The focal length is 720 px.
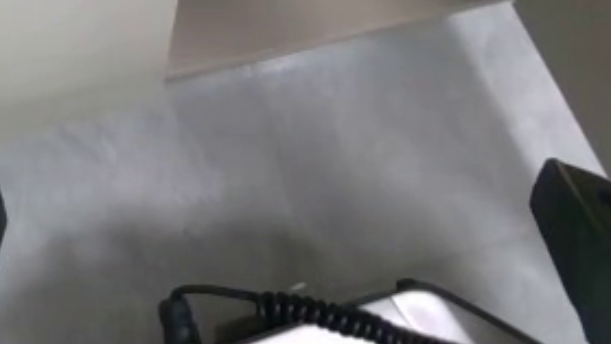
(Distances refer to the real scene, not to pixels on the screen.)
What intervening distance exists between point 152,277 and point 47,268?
10.8cm

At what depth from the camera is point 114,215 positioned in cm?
73.3

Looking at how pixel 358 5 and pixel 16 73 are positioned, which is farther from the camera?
pixel 358 5

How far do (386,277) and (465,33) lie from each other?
1.026ft

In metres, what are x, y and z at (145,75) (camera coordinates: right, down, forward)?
(-0.136, -0.081, 0.600)

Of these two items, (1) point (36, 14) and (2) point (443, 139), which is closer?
(1) point (36, 14)

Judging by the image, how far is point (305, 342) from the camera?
51.0cm

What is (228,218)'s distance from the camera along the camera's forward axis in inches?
30.27

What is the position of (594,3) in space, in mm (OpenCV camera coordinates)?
(260, -152, 697)

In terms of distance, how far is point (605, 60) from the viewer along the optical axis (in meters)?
0.712

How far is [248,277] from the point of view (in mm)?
761

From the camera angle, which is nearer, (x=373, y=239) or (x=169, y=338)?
(x=169, y=338)

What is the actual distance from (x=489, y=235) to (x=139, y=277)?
401mm

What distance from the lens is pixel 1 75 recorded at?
490 mm

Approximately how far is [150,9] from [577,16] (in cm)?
43.8

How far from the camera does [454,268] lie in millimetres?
826

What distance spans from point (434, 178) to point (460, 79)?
0.127 m

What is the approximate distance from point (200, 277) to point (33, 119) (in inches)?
9.55

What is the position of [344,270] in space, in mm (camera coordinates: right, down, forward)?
(41, 109, 792)

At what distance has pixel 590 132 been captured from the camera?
0.765m

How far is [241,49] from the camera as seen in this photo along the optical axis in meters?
0.681
